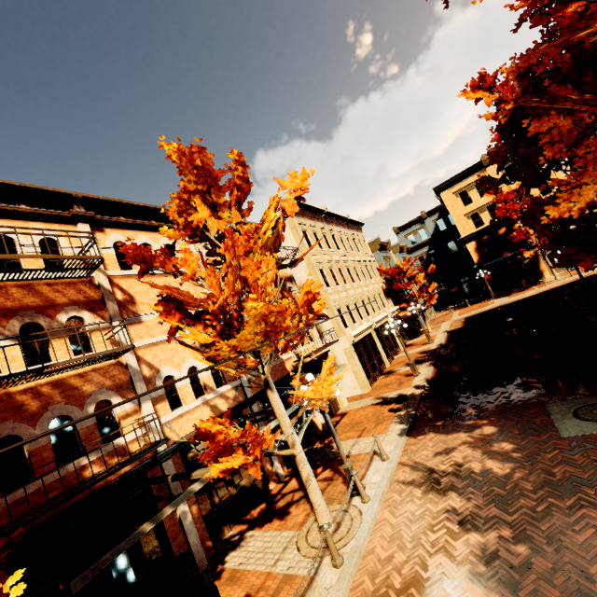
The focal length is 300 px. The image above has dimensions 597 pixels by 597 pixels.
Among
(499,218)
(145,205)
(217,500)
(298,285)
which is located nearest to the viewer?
(217,500)

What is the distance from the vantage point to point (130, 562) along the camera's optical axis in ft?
24.6

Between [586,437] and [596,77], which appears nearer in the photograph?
[586,437]

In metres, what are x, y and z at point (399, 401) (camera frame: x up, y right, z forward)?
(-5.09, 5.00, 14.73)

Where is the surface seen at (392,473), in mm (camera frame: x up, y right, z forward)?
(-5365, 2876, 9156)

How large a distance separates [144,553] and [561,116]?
1376 cm

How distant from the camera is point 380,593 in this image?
5621 millimetres

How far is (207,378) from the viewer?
11.1 m

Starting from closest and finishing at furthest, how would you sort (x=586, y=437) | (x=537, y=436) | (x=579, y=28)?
(x=579, y=28) → (x=586, y=437) → (x=537, y=436)

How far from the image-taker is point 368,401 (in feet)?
54.8

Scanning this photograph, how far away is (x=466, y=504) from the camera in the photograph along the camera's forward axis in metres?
6.84

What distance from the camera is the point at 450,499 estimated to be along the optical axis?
7199 mm

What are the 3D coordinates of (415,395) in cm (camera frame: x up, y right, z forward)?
(-474, 569, 1451)

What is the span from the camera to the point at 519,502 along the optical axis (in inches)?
248

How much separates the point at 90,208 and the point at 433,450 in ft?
45.5

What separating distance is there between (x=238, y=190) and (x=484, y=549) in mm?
9440

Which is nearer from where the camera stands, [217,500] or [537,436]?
[537,436]

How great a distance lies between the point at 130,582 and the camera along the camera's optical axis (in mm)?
7355

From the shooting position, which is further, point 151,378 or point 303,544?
point 151,378

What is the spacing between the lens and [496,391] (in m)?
11.7

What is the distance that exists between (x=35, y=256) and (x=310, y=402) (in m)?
7.37

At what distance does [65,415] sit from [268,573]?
6.29m

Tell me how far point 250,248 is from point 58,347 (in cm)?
601
